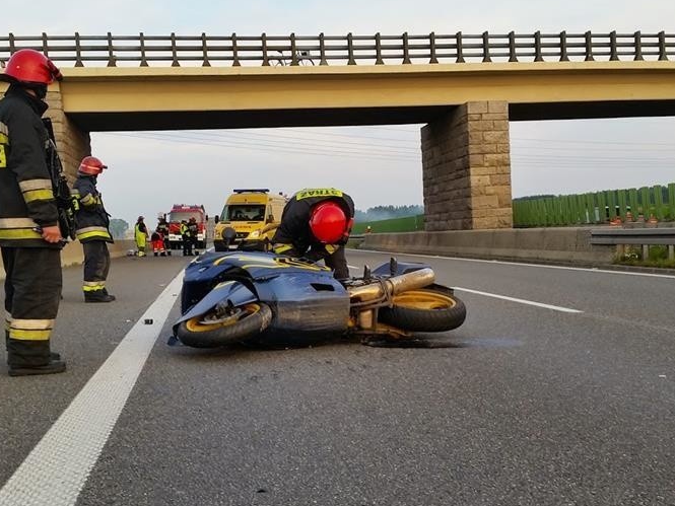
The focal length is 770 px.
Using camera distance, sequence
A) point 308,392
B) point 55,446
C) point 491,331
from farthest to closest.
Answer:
1. point 491,331
2. point 308,392
3. point 55,446

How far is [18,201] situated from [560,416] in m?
3.69

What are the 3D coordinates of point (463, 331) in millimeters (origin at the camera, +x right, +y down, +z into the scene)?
(1161, 721, 7075)

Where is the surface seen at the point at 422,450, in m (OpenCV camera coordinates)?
(0.37, 0.87, 3.35)

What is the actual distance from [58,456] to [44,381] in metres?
1.86

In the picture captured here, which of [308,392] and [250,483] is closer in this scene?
[250,483]

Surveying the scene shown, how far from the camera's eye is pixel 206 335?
18.2 feet

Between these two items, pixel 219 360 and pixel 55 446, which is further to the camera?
pixel 219 360

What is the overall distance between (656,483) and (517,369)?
2267mm

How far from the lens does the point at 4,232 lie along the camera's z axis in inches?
202

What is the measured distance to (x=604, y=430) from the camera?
364cm

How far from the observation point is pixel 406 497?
9.13 feet

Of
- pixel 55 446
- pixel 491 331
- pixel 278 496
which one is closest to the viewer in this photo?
pixel 278 496

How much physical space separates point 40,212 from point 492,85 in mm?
26708

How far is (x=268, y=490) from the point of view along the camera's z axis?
9.48 ft

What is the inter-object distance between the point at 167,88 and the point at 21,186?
23806 mm

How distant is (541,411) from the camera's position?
402cm

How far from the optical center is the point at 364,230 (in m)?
56.8

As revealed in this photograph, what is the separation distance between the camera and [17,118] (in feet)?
16.8

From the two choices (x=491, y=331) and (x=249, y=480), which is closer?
(x=249, y=480)

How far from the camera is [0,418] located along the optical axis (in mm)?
4090

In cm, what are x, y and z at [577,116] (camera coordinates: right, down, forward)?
(1073, -613, 3440)

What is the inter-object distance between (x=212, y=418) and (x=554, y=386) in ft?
6.74
